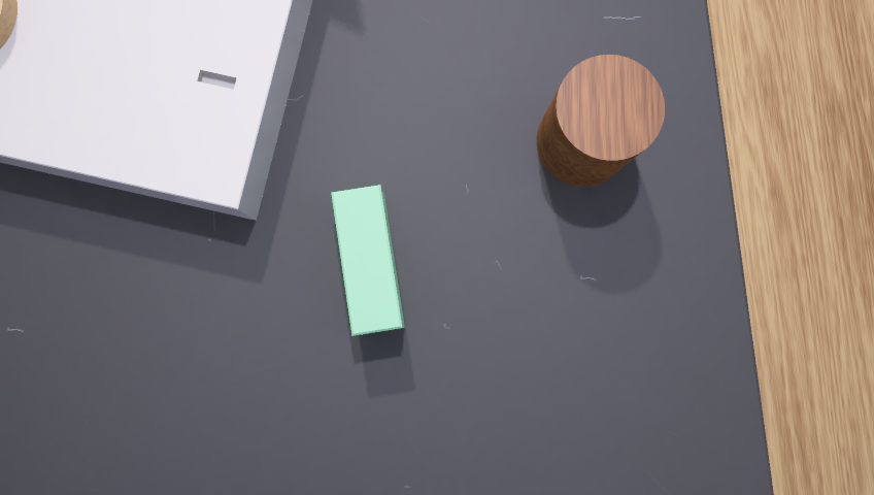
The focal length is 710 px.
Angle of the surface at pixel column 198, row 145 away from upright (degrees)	90°
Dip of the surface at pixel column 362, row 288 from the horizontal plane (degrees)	0°
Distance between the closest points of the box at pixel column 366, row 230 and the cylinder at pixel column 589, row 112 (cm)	7.3 centimetres
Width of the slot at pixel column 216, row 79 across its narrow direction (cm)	0.5 centimetres
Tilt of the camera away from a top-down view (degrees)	6°
